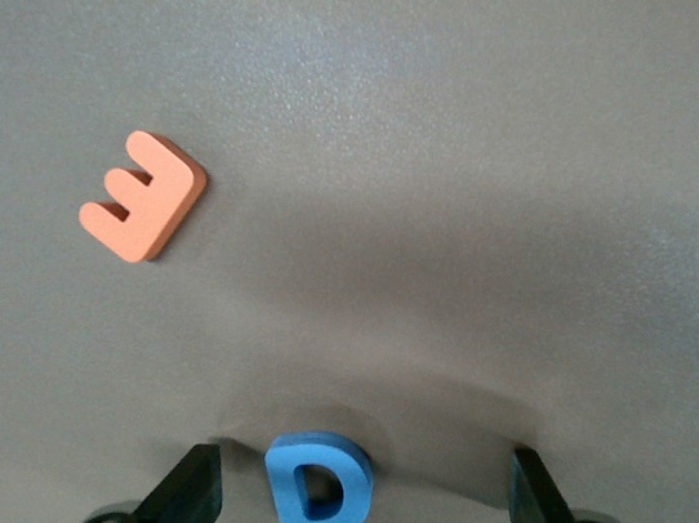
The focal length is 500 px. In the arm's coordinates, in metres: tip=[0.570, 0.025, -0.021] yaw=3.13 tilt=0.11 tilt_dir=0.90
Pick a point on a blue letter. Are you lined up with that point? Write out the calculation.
Blue letter: pixel (307, 522)
Going straight down, the gripper lands at: (364, 472)
Error right in the image ≈ -0.014 m
Error up in the image ≈ -0.003 m
Image right, in the arm's axes = (cos(yaw), sin(yaw)) = (cos(3.13), sin(3.13)) = (-1.000, 0.012)
Image up, in the arm's axes = (-sin(yaw), cos(yaw)) = (-0.012, -1.000)
Move = error right · image right + error up · image up = -0.014 · (-1.000, 0.012) + (-0.003) · (-0.012, -1.000) = (0.014, 0.003) m
New position = tip + move = (0.570, 0.025) + (0.014, 0.003) = (0.584, 0.028) m
Length of the move = √(0.014² + 0.003²) = 0.014 m
Lined up (within 0.02 m)? 0.014 < 0.02, so yes
